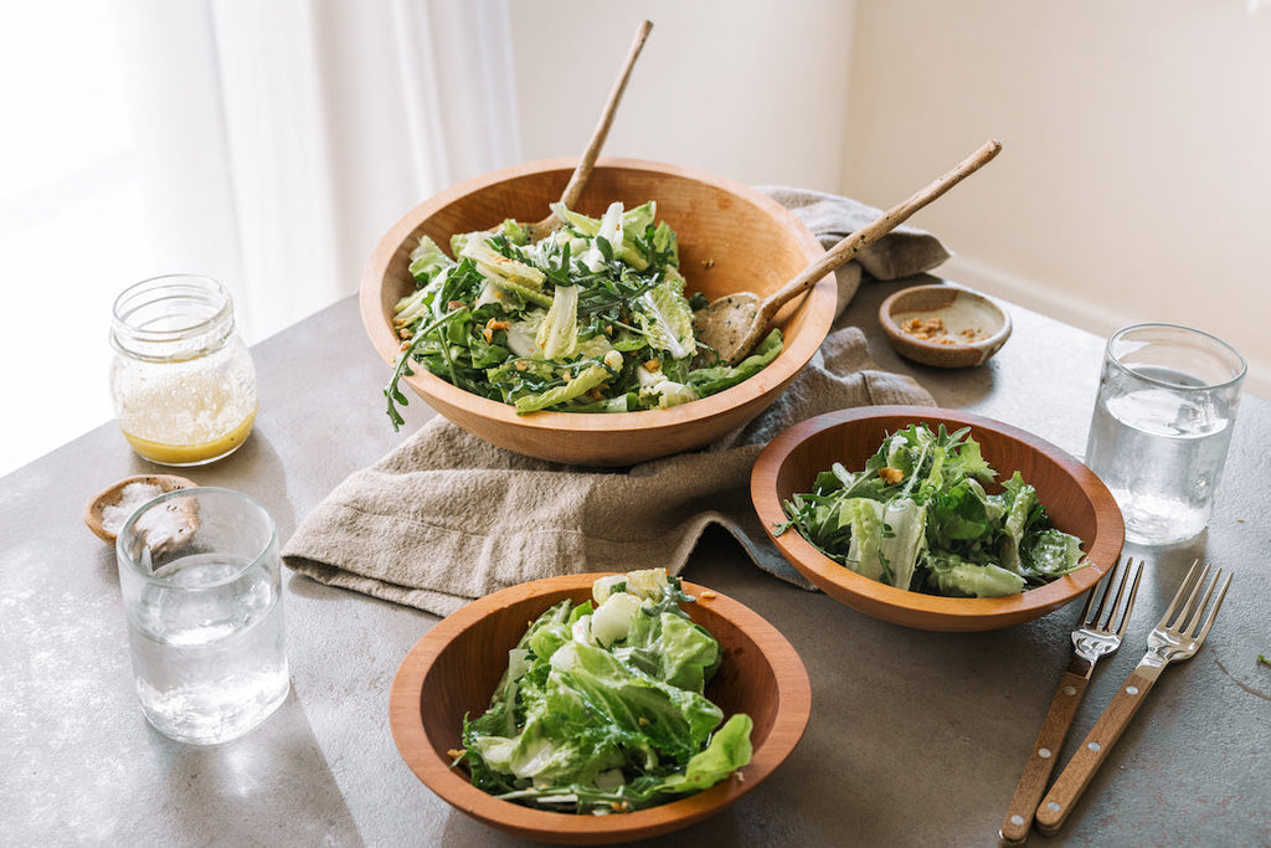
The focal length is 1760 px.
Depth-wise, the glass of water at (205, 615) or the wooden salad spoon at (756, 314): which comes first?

It's the glass of water.

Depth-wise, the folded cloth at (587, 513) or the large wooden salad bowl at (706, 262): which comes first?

It's the folded cloth.

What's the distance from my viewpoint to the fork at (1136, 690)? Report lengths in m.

Somewhere near 0.936 metres.

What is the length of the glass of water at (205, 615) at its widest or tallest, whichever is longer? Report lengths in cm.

Probably 13.2 centimetres.

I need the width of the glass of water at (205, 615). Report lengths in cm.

Approximately 8.0 centimetres.

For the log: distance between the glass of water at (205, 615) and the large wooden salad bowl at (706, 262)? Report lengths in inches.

approx 18.0 inches

